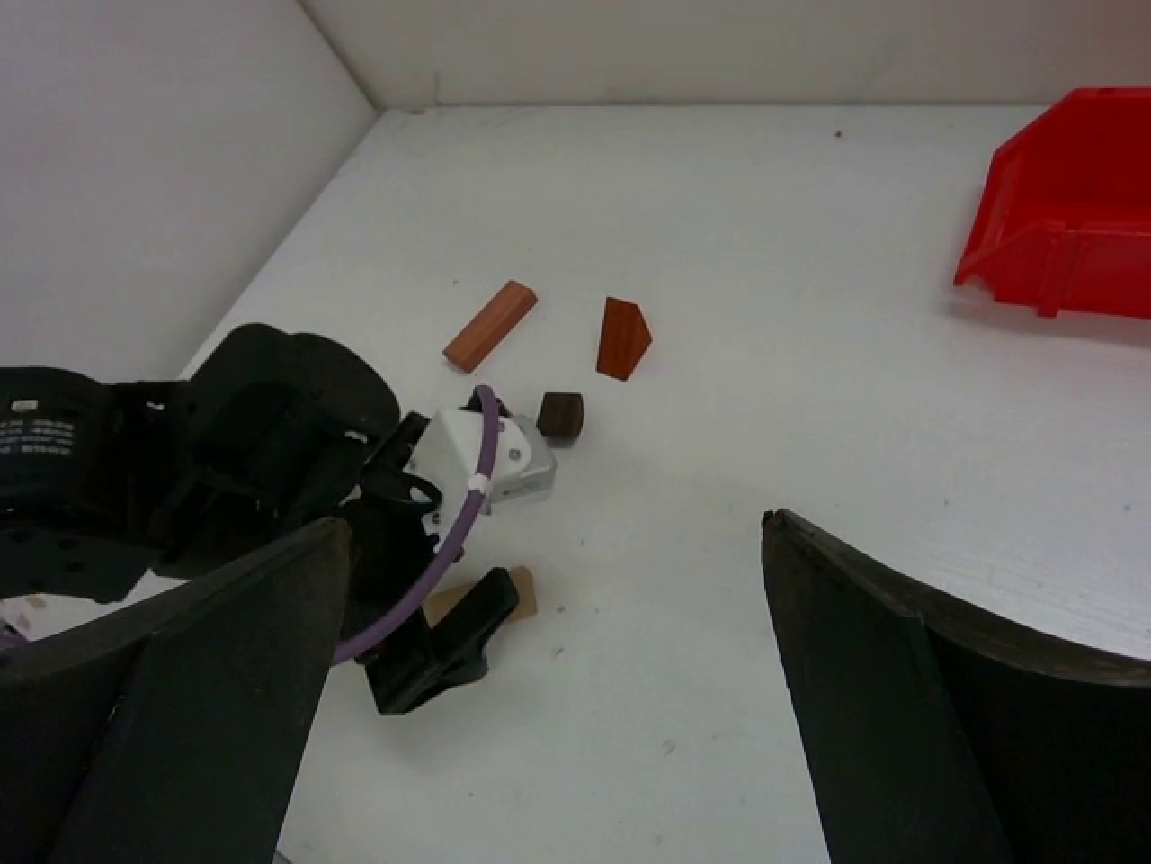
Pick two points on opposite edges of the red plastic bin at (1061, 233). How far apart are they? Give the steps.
Actual size ≈ 13.4 cm
Edges: (1052, 107), (1052, 315)
Size in the image = 315 - 107 = 208 px
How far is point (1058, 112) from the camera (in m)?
0.442
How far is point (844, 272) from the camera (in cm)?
51.9
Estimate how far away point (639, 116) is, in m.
0.701
